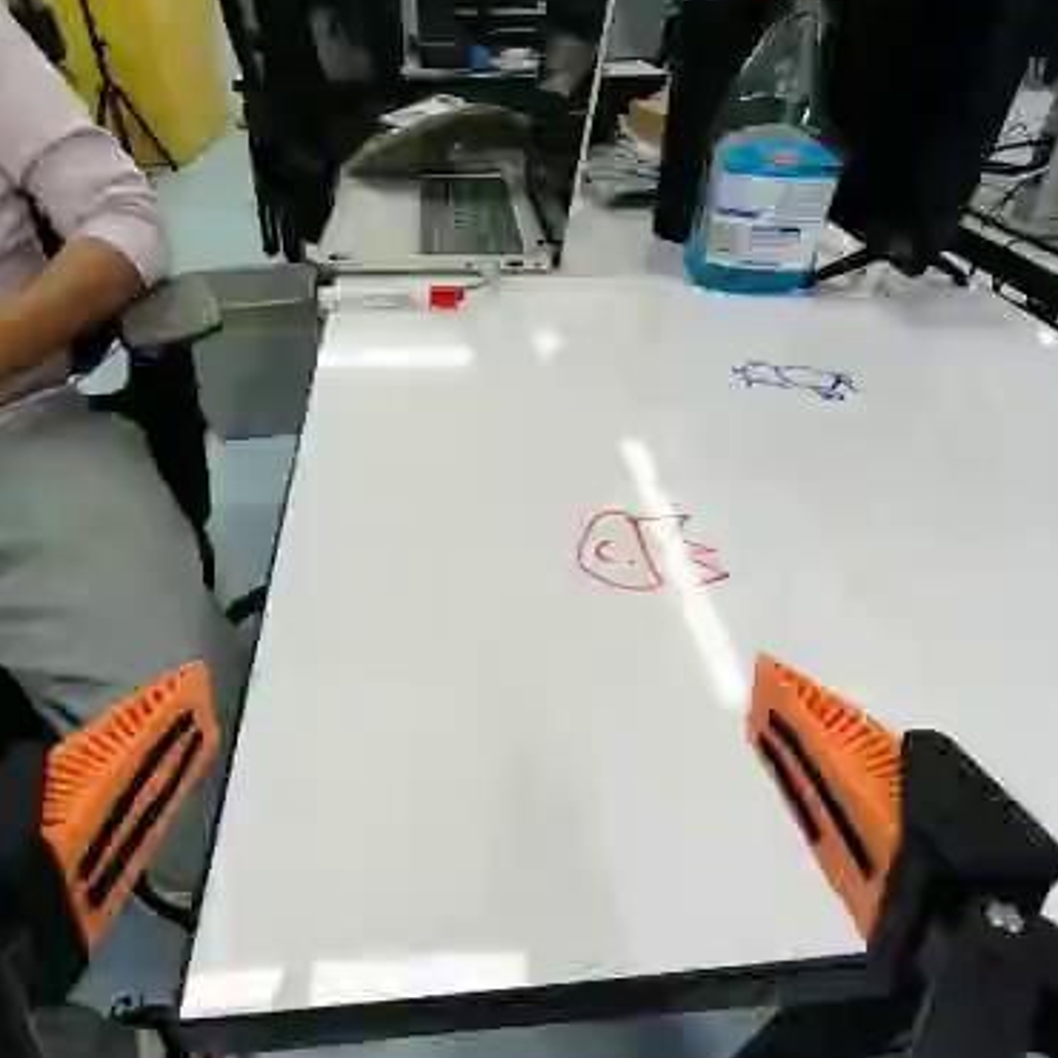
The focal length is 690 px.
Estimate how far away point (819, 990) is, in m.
0.203
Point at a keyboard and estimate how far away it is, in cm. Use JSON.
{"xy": [470, 218], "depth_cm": 71.9}
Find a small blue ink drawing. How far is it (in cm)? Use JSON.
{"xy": [833, 387], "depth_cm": 48.0}
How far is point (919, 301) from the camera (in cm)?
60.2
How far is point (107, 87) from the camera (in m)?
3.300
